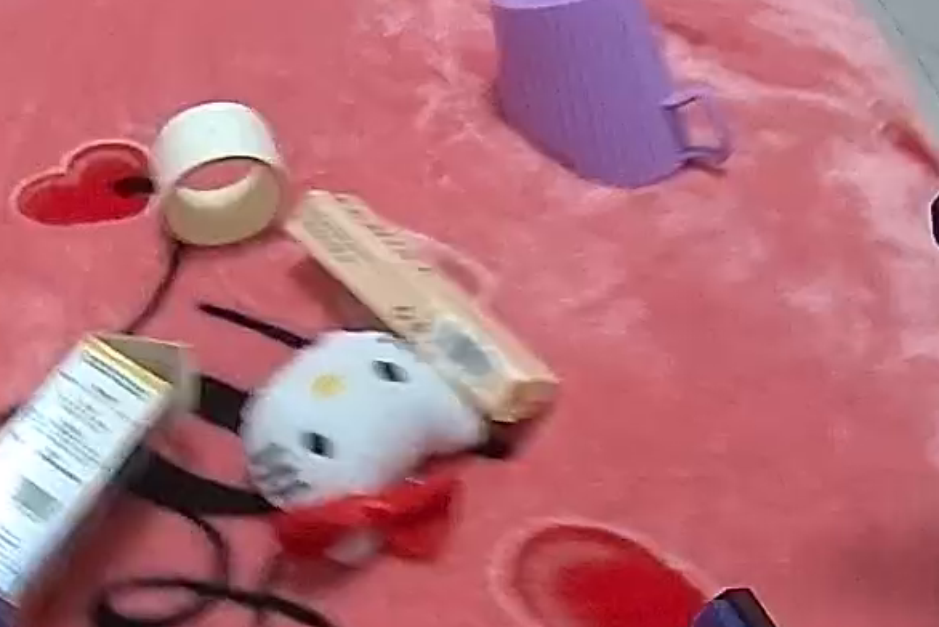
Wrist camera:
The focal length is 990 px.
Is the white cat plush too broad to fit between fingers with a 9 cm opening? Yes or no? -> no
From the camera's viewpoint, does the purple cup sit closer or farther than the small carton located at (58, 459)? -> farther
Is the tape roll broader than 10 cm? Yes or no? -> no
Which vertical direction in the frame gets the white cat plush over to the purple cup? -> up
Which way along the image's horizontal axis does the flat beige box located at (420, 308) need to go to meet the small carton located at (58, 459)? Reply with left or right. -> left
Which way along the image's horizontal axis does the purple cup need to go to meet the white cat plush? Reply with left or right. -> left
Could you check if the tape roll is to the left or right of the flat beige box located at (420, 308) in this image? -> left
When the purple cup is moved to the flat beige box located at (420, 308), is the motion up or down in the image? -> down
